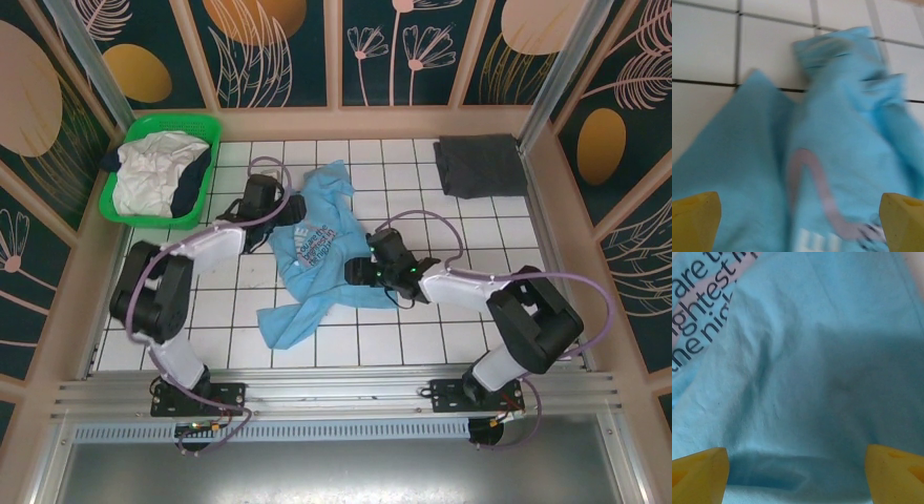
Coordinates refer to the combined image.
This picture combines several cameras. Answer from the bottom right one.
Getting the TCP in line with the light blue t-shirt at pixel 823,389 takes 1.8 centimetres to the right and 0.9 centimetres up.
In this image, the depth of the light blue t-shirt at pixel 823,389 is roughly 13.1 centimetres.
